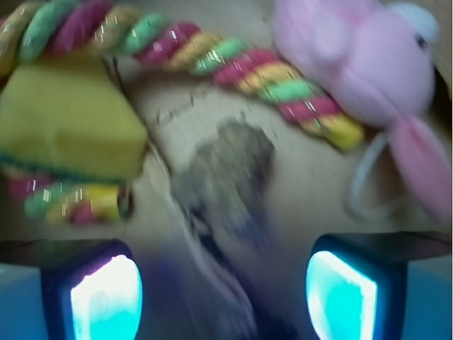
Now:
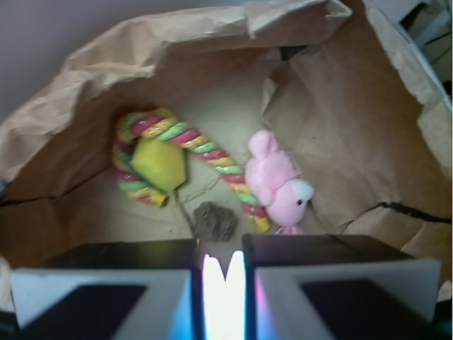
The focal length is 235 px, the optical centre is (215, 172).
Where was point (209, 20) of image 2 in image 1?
out of view
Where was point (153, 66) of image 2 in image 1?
out of view
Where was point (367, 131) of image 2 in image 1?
out of view
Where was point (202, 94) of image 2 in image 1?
out of view
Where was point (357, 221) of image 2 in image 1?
out of view
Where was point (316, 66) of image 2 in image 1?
out of view
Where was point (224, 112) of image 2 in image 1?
out of view
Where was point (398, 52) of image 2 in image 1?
out of view
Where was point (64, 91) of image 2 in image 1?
out of view
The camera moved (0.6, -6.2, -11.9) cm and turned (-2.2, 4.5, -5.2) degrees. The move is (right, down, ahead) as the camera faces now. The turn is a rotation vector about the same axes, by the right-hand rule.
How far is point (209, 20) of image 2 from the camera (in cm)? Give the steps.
Same point in image 1: out of view, so can't triangulate
Depth by eye ≈ 10.5 cm
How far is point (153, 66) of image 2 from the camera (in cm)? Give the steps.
Same point in image 1: out of view, so can't triangulate
Depth by eye ≈ 12.2 cm
